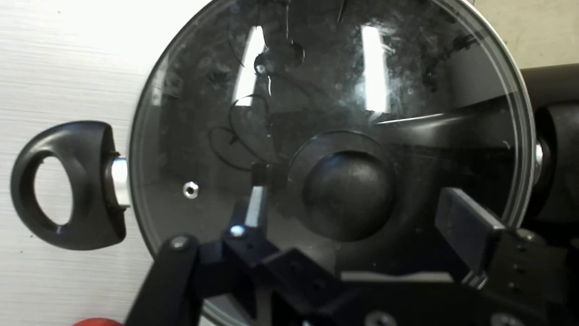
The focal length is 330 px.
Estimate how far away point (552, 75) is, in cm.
28.4
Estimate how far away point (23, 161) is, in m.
0.198
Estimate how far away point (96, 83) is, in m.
0.297
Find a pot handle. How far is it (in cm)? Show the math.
Pixel: (87, 194)
Opposite edges: (56, 125), (75, 249)
Size in pixels = sqrt((75 - 56)**2 + (249 - 125)**2) = 125 px
True size ~ 7.8 cm
Distance = focal length * true size / size in pixels = 330 * 7.8 / 125 = 20.6 cm
